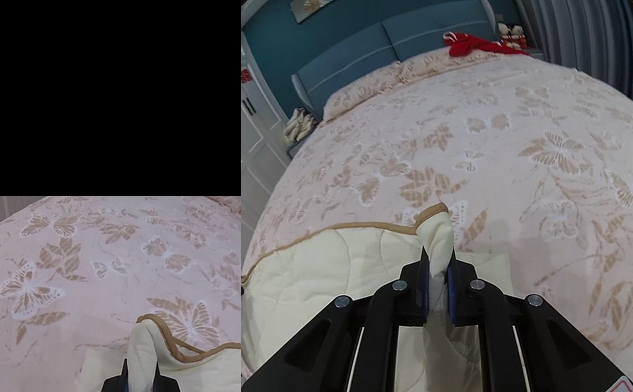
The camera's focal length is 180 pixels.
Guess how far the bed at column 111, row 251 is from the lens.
approx. 35.9 cm

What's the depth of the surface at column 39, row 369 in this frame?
approx. 19.0 cm

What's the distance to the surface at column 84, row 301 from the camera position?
approx. 26.9 cm

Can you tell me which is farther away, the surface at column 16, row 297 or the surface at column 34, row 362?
the surface at column 16, row 297

